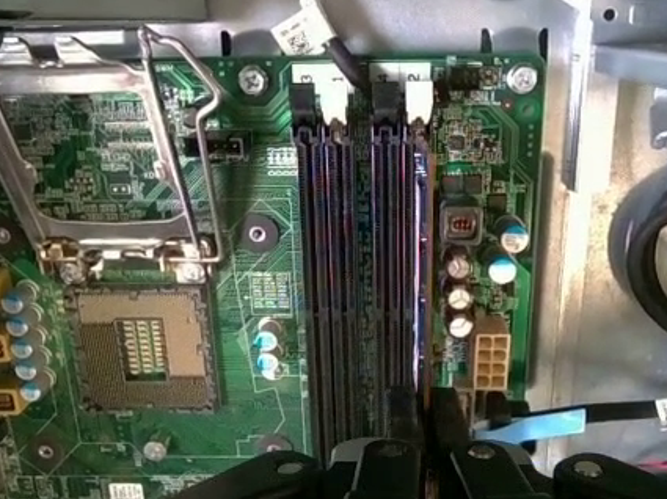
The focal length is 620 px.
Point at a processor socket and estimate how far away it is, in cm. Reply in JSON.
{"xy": [137, 350], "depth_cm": 19.0}
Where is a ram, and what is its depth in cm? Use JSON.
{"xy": [422, 272], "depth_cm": 16.7}
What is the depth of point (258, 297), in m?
0.186
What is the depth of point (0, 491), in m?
0.206
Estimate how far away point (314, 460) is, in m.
0.110
